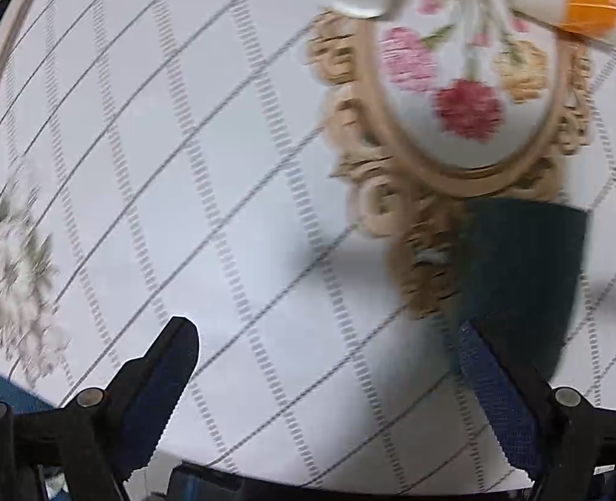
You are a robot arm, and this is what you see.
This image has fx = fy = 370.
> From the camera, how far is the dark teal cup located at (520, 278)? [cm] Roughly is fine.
approximately 15 centimeters
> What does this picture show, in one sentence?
It shows a gripper's two black fingers above a floral, diamond-patterned surface, with a dark teal cup-like object by the right finger.
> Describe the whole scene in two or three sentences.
A black two-fingered gripper reaches over a white surface patterned with crossing diagonal lines and printed flowers. Near the right finger is a dark teal, cup-like object, overlapping an ornate gold-brown frame design with pink, red and yellow flowers inside. Parts of a white object and an orange-and-white object show at the top edge.
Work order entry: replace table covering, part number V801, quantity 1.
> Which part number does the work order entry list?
Part number V801
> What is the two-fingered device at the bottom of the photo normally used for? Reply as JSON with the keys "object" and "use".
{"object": "gripper", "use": "grasping and holding objects"}
